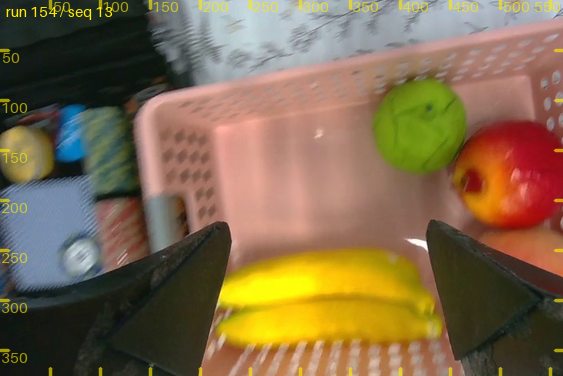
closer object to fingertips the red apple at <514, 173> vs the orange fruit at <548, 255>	The red apple.
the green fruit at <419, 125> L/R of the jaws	Right.
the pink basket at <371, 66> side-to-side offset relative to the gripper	0.027 meters right.
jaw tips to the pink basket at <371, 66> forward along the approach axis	0.117 meters.
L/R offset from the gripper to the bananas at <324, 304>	0.003 meters left.
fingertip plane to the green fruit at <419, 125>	0.094 meters.
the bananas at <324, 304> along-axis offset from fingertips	0.019 meters.
